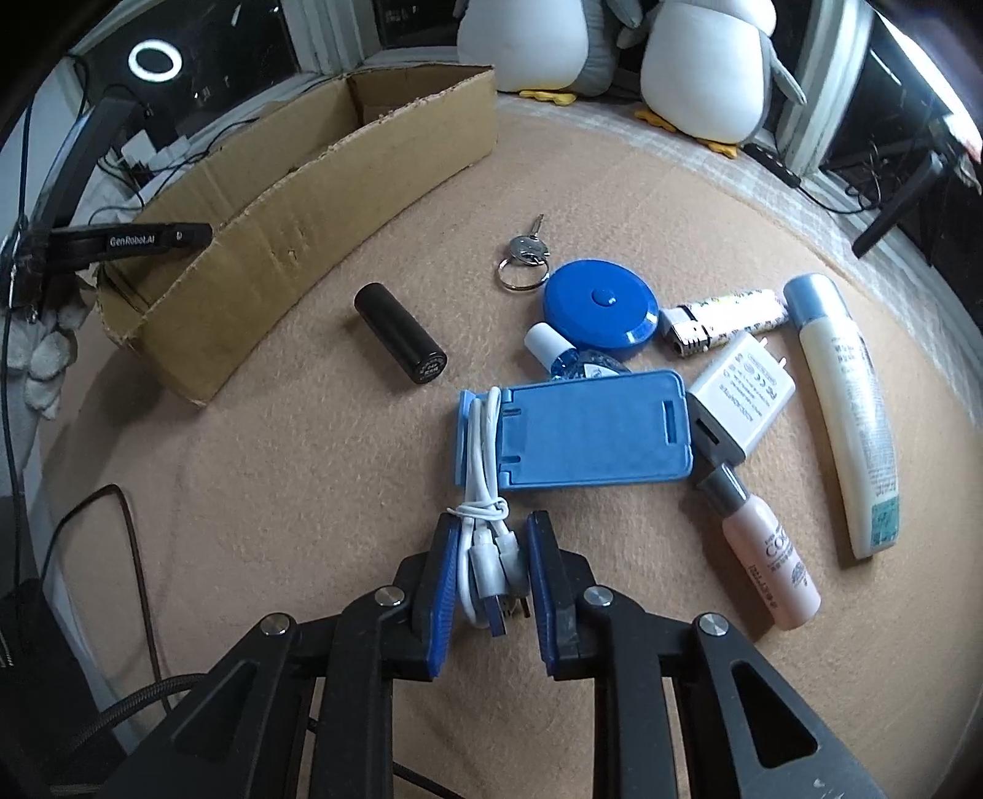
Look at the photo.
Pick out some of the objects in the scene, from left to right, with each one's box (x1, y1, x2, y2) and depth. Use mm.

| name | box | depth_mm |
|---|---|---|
| brown cardboard box | [98, 65, 496, 405] | 118 |
| silver key | [509, 214, 550, 266] | 172 |
| small blue bottle | [525, 323, 630, 380] | 137 |
| blue round tape measure | [542, 259, 659, 361] | 144 |
| white power adapter | [686, 331, 795, 466] | 116 |

